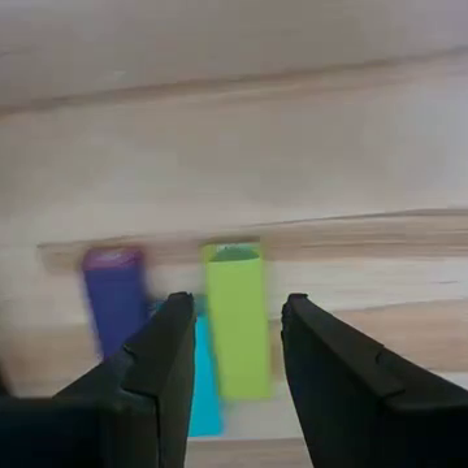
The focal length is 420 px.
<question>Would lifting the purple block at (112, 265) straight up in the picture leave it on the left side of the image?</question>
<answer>Yes</answer>
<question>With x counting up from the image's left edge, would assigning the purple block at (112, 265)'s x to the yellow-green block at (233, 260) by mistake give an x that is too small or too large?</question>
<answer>Too small</answer>
